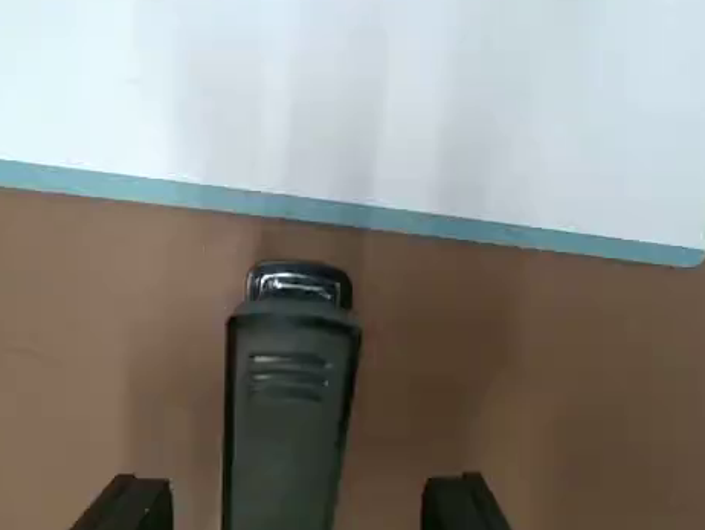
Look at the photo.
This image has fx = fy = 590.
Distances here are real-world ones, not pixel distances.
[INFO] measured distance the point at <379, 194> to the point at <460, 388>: 8.2 centimeters.
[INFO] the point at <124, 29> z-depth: 20.8 centimeters.
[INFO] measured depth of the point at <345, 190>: 21.9 centimeters.
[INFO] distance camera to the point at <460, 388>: 23.0 centimeters.
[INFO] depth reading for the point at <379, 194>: 22.1 centimeters.
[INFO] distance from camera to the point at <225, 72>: 21.2 centimeters.
